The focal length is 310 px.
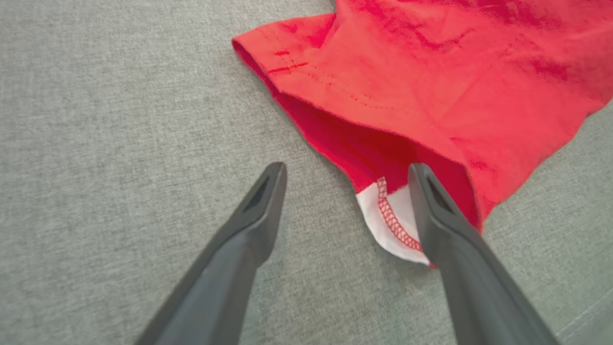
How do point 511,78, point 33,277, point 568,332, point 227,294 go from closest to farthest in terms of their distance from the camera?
point 227,294 < point 33,277 < point 568,332 < point 511,78

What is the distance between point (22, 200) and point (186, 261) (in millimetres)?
57

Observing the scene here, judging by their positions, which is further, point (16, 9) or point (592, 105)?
point (592, 105)

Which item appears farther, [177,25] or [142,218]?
[177,25]

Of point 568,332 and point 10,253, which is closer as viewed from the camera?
point 10,253

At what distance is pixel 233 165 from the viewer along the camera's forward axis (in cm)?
12.3

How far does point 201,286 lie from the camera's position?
64mm

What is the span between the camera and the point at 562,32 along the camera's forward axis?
0.568ft

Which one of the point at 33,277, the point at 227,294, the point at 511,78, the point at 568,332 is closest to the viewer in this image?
the point at 227,294

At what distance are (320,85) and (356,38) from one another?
41 mm

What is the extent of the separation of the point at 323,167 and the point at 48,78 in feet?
0.386

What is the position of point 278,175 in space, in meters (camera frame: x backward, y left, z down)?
(-0.095, 0.008, 0.001)

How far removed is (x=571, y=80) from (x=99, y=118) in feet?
0.839

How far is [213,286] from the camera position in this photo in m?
0.065

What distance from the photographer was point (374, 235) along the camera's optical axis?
4.69 inches

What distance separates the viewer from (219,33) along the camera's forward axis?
0.154 meters

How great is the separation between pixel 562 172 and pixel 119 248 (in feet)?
0.699

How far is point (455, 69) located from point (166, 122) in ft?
0.509

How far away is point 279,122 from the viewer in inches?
5.30

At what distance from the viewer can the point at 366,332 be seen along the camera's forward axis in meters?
0.111

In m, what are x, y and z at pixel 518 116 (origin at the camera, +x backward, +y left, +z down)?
(-0.158, -0.121, -0.032)

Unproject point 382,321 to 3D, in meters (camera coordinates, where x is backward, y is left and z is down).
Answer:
(-0.113, -0.029, 0.056)

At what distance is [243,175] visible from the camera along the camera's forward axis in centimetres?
12.2
